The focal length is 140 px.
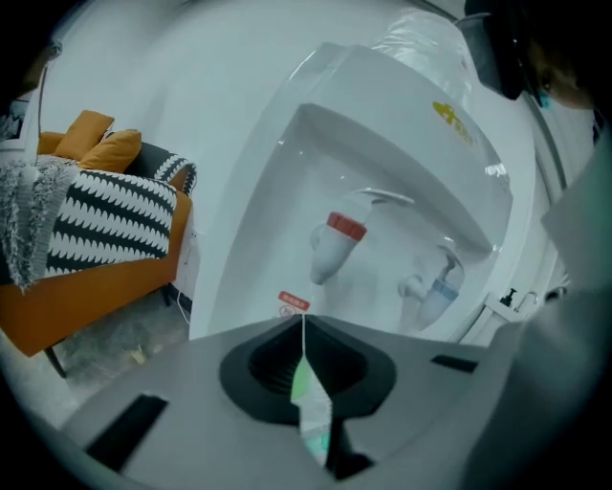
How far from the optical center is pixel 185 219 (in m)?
0.437

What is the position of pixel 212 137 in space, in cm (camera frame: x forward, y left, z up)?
(39.2, 33.3, 38.9)

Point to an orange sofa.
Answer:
(87, 286)

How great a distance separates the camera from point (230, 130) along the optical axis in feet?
1.261

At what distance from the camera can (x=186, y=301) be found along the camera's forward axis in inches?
20.42

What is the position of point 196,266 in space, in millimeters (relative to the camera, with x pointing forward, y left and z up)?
(478, 422, -81)

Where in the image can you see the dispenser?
(383, 143)

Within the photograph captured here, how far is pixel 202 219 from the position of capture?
0.445 meters

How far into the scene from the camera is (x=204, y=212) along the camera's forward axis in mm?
441

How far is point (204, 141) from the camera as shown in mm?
396

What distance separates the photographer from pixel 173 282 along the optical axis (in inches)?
20.23

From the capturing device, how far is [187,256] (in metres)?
0.476

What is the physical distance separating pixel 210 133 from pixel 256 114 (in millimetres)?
186
